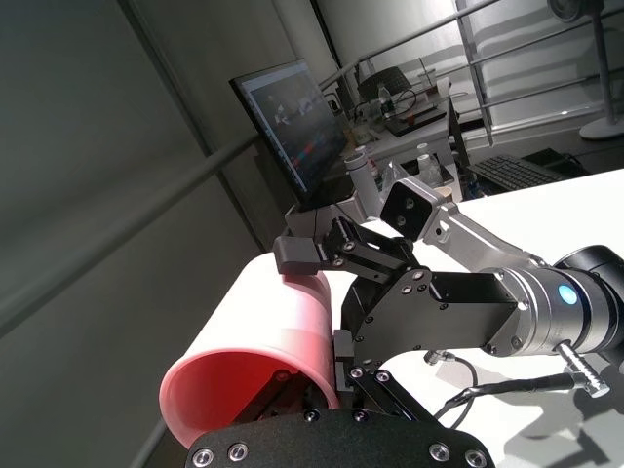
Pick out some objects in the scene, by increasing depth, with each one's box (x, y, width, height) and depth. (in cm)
- white bottle: [417, 154, 26, 34], 109.4 cm
- white bottle: [344, 146, 38, 70], 113.4 cm
- black computer monitor: [230, 60, 116, 143], 114.3 cm
- black keyboard: [468, 155, 100, 36], 122.5 cm
- clear plastic bottle: [378, 83, 17, 36], 195.6 cm

